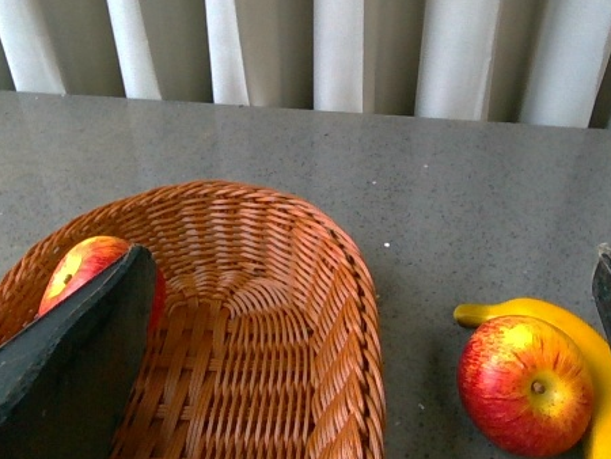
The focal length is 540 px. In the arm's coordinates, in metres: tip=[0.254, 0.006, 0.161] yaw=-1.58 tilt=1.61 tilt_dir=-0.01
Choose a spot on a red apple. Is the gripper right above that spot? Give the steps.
Red apple: at (527, 394)
Spot straight below the gripper: below the picture
Error right in the picture ≈ 0.109 m
Error up in the picture ≈ 0.116 m
Picture right, in the arm's axes = (cos(yaw), sin(yaw)) = (cos(-1.58), sin(-1.58)) = (-0.009, -1.000)
Picture up, in the arm's axes = (-sin(yaw), cos(yaw)) = (1.000, -0.009)
Move = error right × picture right + error up × picture up = 0.109 × (-0.009, -1.000) + 0.116 × (1.000, -0.009) = (0.115, -0.110) m
New position = tip + move = (0.254, 0.006) + (0.115, -0.110) = (0.369, -0.104) m
Distance to move = √(0.115² + (-0.110)²) = 0.159 m
Lined up (within 0.02 m)? 0.159 ≥ 0.02, so no
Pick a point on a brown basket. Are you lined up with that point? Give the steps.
Brown basket: at (261, 371)
Spot straight below the gripper: below the picture
Error right in the picture ≈ -0.039 m
Error up in the picture ≈ 0.159 m
Picture right, in the arm's axes = (cos(yaw), sin(yaw)) = (cos(-1.58), sin(-1.58)) = (-0.009, -1.000)
Picture up, in the arm's axes = (-sin(yaw), cos(yaw)) = (1.000, -0.009)
Move = error right × picture right + error up × picture up = -0.039 × (-0.009, -1.000) + 0.159 × (1.000, -0.009) = (0.159, 0.038) m
New position = tip + move = (0.254, 0.006) + (0.159, 0.038) = (0.413, 0.044) m
Distance to move = √(0.159² + 0.038²) = 0.163 m
Lined up (within 0.02 m)? 0.163 ≥ 0.02, so no
